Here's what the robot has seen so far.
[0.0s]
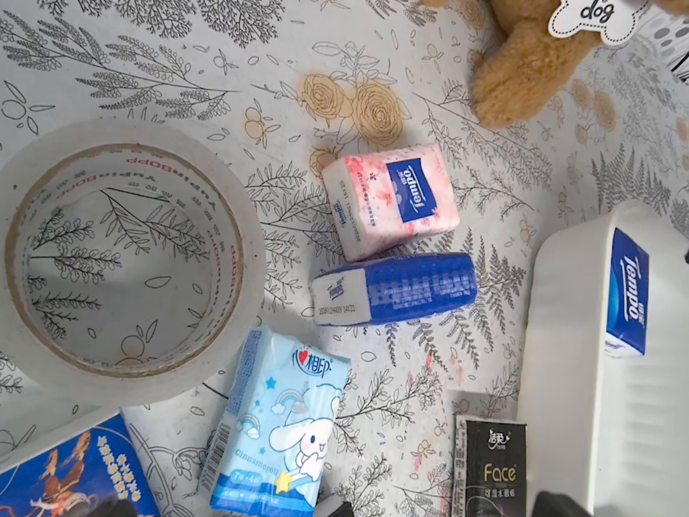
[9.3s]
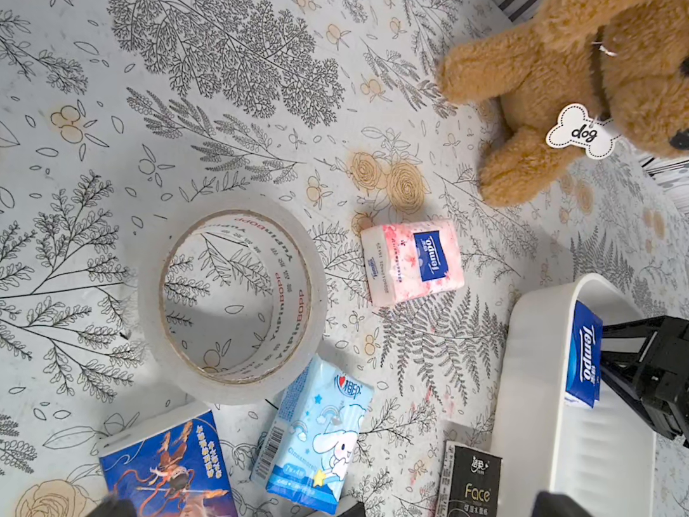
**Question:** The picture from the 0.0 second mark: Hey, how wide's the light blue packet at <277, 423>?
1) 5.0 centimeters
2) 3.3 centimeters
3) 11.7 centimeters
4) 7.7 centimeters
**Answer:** 1

